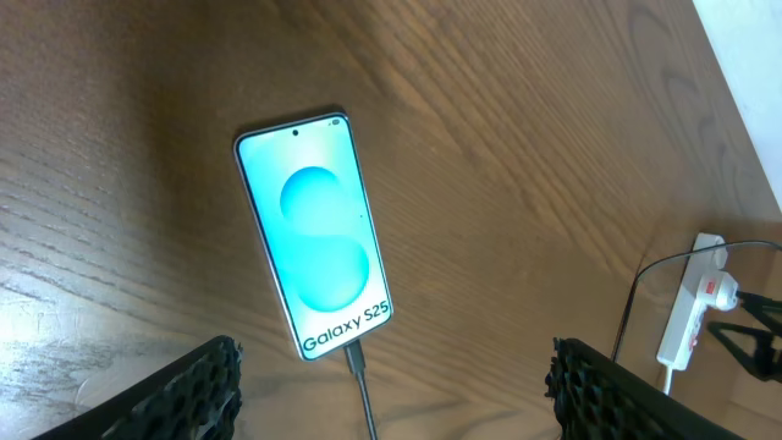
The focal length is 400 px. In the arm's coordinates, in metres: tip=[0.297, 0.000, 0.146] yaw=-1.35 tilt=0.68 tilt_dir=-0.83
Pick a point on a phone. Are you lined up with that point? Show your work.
Phone: at (297, 159)
Going straight down, the gripper lands at: (232, 248)
Offset right in the image ~ 0.035 m
Offset up in the image ~ 0.050 m
Image right, in the arm's axes = (cos(yaw), sin(yaw)) = (cos(-1.35), sin(-1.35)) = (0.219, -0.976)
Image up, in the arm's axes = (-sin(yaw), cos(yaw)) = (0.976, 0.219)
Move = offset right * image right + offset up * image up = 0.035 * (0.219, -0.976) + 0.050 * (0.976, 0.219) = (0.056, -0.023) m
Target = tip + move = (0.297, 0.000) + (0.056, -0.023) = (0.353, -0.023) m
Length of the move = sqrt(0.056**2 + (-0.023)**2) = 0.061 m
Lined up (within 0.02 m)? 0.061 >= 0.02, so no
